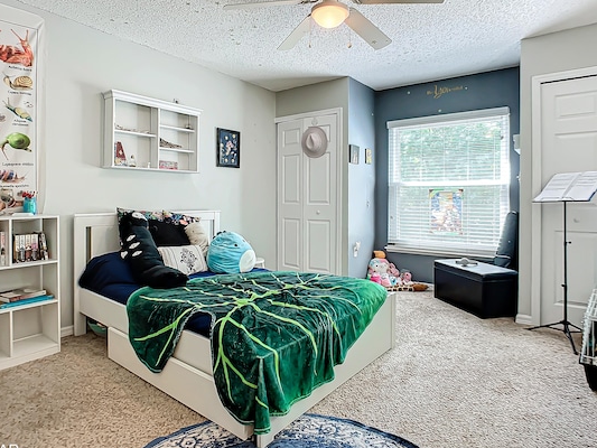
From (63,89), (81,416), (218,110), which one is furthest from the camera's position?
(218,110)

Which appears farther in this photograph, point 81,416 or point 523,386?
point 523,386

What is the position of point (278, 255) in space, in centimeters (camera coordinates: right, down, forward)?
(-29, 44, 529)

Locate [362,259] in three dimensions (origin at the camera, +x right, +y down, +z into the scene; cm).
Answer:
(84, 46, 508)

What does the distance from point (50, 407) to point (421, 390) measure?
2.14m

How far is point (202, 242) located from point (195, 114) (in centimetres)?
140

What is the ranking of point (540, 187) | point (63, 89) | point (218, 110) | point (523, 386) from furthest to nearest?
point (218, 110), point (540, 187), point (63, 89), point (523, 386)

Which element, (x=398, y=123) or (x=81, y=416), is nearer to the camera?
(x=81, y=416)

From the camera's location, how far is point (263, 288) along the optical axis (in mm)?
2593

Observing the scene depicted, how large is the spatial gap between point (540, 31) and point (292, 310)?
3.37 metres

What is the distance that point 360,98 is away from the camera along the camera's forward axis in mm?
4894

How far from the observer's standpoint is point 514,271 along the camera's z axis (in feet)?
12.7

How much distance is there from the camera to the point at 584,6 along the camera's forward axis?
2975mm

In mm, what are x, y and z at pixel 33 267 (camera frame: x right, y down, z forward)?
(-2091, 337, 2856)

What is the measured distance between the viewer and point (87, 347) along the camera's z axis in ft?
9.40

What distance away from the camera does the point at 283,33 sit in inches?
130

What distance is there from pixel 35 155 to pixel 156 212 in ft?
3.58

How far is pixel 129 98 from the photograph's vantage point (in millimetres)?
3263

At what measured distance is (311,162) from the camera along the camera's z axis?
16.1ft

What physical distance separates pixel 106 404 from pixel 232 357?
93 centimetres

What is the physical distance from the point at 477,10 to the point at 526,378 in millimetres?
2726

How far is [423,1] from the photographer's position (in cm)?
217
